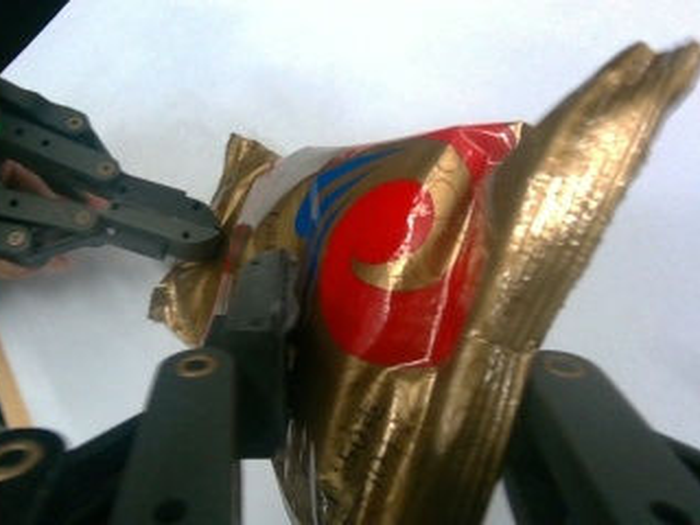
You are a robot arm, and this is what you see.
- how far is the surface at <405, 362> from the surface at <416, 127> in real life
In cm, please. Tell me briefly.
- The distance is about 13.8 cm.
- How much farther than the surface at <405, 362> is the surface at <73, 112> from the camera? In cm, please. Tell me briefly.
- Around 10.3 cm deeper.
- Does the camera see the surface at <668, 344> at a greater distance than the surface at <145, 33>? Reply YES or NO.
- NO.
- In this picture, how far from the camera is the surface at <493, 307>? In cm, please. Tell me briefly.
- The camera is 7.2 cm from the surface at <493, 307>.
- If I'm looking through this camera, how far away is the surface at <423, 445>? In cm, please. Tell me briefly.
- 7.4 cm.
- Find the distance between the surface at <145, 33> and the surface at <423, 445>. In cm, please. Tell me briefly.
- Just about 29.8 cm.
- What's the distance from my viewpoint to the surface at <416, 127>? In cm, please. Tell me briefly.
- Roughly 19.4 cm.
